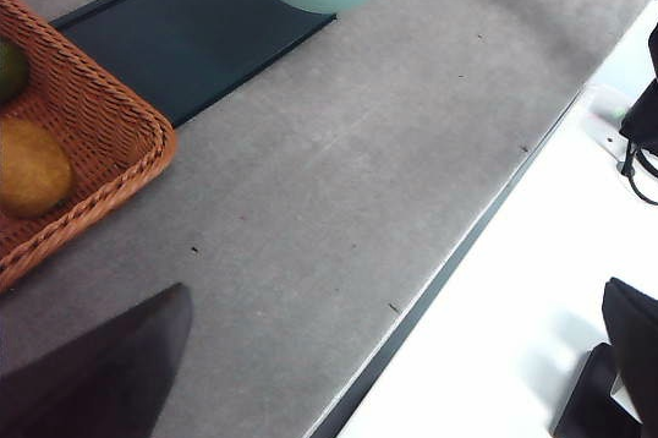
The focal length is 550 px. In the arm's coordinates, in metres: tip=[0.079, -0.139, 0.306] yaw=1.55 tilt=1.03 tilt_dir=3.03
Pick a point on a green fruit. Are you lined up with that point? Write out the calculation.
Green fruit: at (14, 66)
Spot straight below the gripper: below the image
Error right in the image ≈ -0.266 m
Error up in the image ≈ 0.270 m
Image right, in the arm's axes = (cos(yaw), sin(yaw)) = (cos(1.55), sin(1.55)) = (0.021, 1.000)
Image up, in the arm's axes = (-sin(yaw), cos(yaw)) = (-1.000, 0.021)
Move = error right × image right + error up × image up = -0.266 × (0.021, 1.000) + 0.270 × (-1.000, 0.021) = (-0.276, -0.260) m
Target = tip + move = (0.079, -0.139) + (-0.276, -0.260) = (-0.197, -0.399) m
Distance to move = √((-0.276)² + (-0.260)²) = 0.379 m
Lined up (within 0.02 m)? 0.379 ≥ 0.02, so no
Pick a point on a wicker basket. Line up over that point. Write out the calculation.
Wicker basket: at (116, 140)
Spot straight below the gripper: below the image
Error right in the image ≈ -0.183 m
Error up in the image ≈ 0.228 m
Image right, in the arm's axes = (cos(yaw), sin(yaw)) = (cos(1.55), sin(1.55)) = (0.021, 1.000)
Image up, in the arm's axes = (-sin(yaw), cos(yaw)) = (-1.000, 0.021)
Move = error right × image right + error up × image up = -0.183 × (0.021, 1.000) + 0.228 × (-1.000, 0.021) = (-0.232, -0.178) m
Target = tip + move = (0.079, -0.139) + (-0.232, -0.178) = (-0.153, -0.317) m
Distance to move = √((-0.232)² + (-0.178)²) = 0.292 m
Lined up before the move (within 0.02 m)? 0.292 ≥ 0.02, so no
